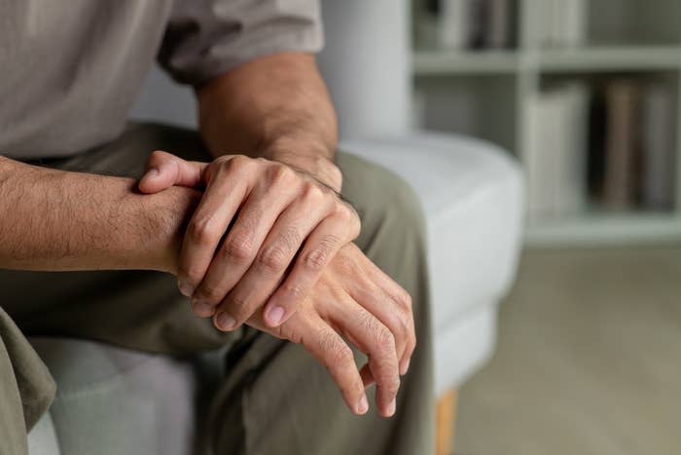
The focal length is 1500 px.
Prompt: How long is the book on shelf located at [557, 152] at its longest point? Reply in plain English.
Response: I'd put the book on shelf located at [557, 152] at 0.24 m.

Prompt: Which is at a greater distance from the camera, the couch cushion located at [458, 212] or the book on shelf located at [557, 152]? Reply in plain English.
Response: The book on shelf lies farther out.

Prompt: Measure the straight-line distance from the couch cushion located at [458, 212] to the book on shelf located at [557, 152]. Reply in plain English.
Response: 1.23 m or so.

